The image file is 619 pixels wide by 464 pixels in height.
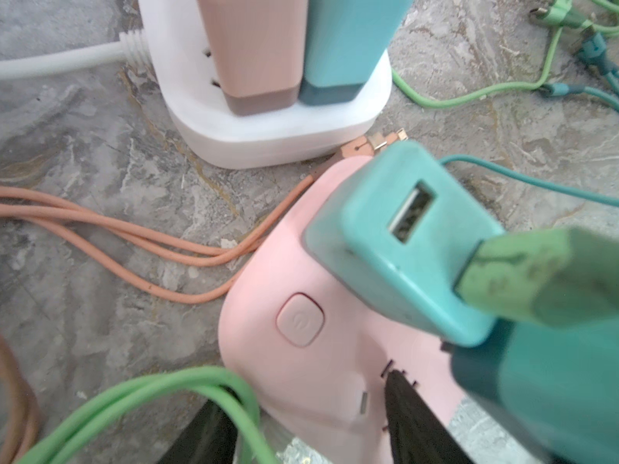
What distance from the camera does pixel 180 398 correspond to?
0.356 ft

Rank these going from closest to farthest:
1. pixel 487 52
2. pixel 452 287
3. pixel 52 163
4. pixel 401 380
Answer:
pixel 452 287 → pixel 401 380 → pixel 52 163 → pixel 487 52

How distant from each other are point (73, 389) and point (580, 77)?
1.139 ft

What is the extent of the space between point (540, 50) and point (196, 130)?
0.24 m

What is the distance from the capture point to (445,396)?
0.10m

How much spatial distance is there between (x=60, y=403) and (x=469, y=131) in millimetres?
238

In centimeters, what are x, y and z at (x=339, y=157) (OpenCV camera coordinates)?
(1.5, -3.3, 12.5)

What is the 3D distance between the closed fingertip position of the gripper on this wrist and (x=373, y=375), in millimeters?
23

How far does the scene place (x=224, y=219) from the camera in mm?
122

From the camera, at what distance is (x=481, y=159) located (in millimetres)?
160

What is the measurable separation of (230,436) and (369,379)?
0.161ft

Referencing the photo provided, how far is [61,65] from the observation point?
11.5 centimetres

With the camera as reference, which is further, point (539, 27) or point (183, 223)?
point (539, 27)

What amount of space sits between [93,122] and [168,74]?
0.05 meters

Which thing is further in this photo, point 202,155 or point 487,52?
point 487,52

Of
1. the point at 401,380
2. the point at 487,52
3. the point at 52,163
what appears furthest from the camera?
the point at 487,52

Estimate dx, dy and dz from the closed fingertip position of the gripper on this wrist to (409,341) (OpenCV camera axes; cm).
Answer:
(3.7, -1.4, 0.4)

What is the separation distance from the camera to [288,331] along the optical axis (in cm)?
8.9

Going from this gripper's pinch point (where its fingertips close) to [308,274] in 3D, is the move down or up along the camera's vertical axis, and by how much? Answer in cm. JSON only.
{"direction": "up", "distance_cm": 3.8}

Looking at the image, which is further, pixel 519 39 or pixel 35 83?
pixel 519 39

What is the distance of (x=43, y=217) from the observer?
104 millimetres

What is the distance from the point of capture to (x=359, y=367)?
9.3 centimetres

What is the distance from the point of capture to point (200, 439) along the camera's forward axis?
0.07 metres

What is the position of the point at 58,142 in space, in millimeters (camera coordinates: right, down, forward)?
(-105, -35, 111)

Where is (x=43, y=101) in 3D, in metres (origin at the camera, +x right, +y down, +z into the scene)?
(-0.112, -0.051, 0.112)

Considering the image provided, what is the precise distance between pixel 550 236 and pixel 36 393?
0.531ft

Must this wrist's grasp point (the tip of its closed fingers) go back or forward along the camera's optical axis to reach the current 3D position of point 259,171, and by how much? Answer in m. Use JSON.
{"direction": "forward", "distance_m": 0.036}
